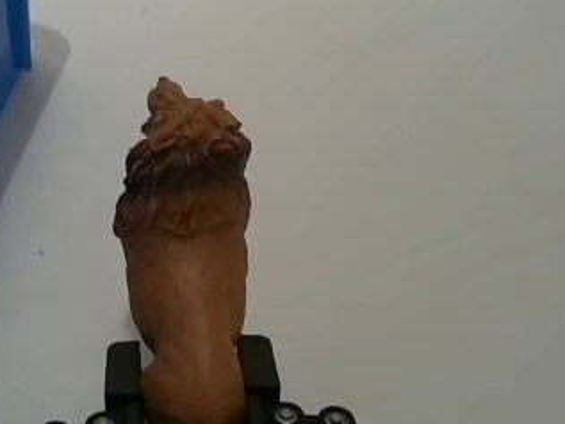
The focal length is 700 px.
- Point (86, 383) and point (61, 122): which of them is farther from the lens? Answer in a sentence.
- Comparing point (61, 122) and point (86, 383), the more distant object is point (61, 122).
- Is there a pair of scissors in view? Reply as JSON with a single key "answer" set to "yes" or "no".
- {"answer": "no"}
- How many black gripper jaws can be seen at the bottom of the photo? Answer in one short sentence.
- There are two black gripper jaws.
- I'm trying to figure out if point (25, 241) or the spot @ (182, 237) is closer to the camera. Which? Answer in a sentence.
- Of point (25, 241) and the spot @ (182, 237), the lower depth value goes to the spot @ (182, 237).
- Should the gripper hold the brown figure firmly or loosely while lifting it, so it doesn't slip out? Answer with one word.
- Firmly
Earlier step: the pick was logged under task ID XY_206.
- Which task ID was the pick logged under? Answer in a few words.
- Task ID XY_206
